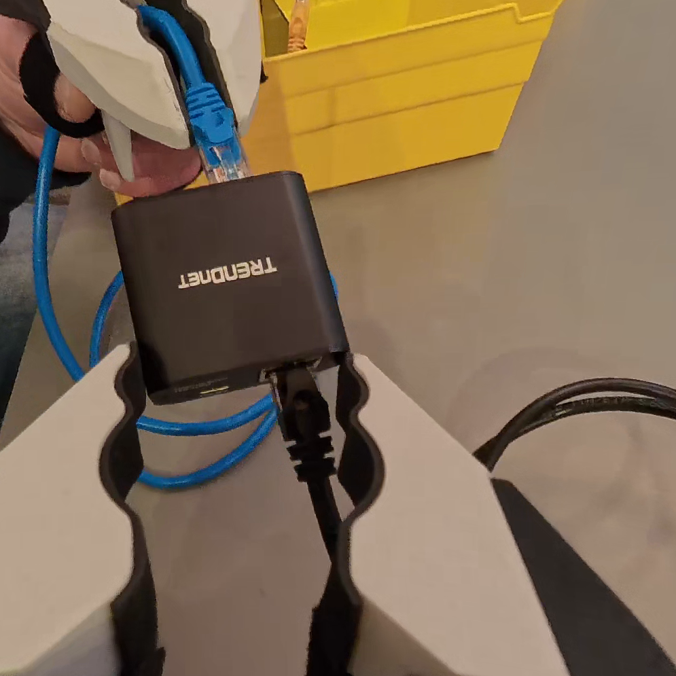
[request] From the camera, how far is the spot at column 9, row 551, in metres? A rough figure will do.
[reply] Its depth is about 0.07 m.
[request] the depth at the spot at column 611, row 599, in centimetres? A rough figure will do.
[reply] 8 cm, roughly.
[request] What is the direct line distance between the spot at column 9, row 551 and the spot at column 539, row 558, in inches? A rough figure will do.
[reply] Around 3 in, point to point.
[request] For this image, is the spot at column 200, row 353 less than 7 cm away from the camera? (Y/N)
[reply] N
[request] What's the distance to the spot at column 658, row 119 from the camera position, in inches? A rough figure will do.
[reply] The depth is 19 in.
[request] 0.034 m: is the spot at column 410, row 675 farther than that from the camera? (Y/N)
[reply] Y
